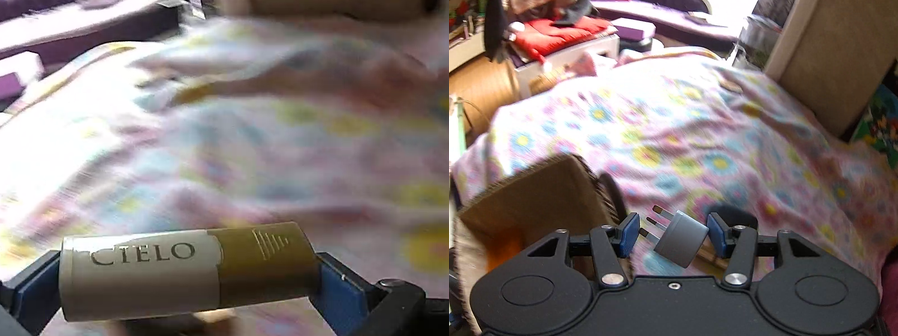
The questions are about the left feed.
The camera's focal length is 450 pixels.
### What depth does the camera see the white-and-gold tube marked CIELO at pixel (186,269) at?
119 millimetres

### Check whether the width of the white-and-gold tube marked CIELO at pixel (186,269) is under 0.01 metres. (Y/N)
N

